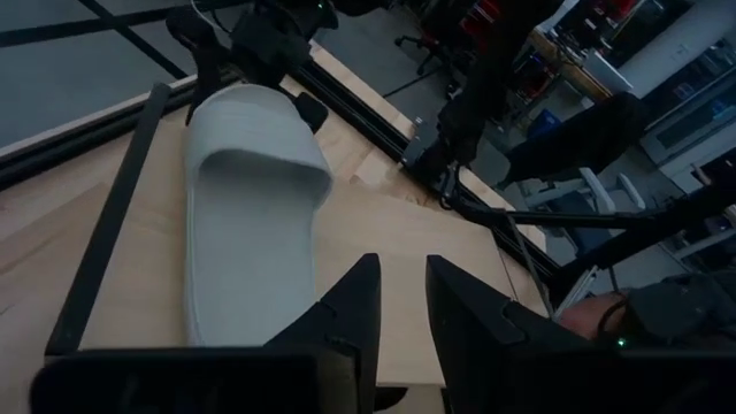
A straight line from the surface at <511, 250> to the surface at <397, 92> would be 252.0cm long.
The z-distance from the camera to the surface at <373, 55> is 323.7cm.
The front-to-back separation from the surface at <360, 369> back to the surface at <462, 31> is 370.8cm.
The distance of the surface at <50, 324> from the surface at <462, 31> is about 414.0cm.
Between the surface at <50, 324> and the surface at <511, 250>, the object deeper in the scene is the surface at <511, 250>.
The camera's distance to the surface at <37, 243> comes out to 33.3cm.
